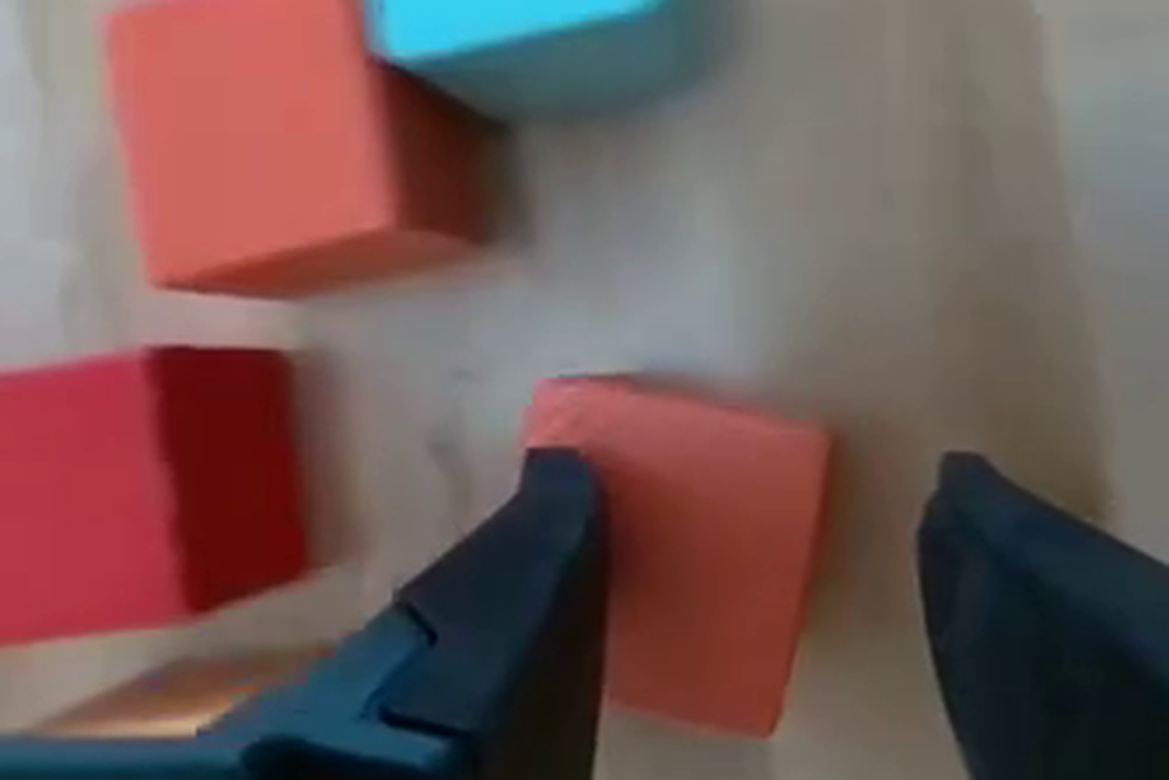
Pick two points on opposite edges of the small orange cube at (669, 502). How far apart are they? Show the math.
Physical size ≈ 3.0 cm
Edges: (618, 704), (698, 392)
Size in pixels = √((698 − 618)² + (704 − 392)²) = 322 px
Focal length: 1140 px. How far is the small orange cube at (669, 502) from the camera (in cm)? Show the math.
Depth = focal length × physical size / size in pixels = 1140 × 3.0 / 322 = 10.6 cm
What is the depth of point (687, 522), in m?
0.105
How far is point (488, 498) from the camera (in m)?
0.125
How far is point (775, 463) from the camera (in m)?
0.104
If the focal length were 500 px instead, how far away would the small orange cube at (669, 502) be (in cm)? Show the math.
Depth = focal length × physical size / size in pixels = 500 × 3.0 / 322 = 4.7 cm
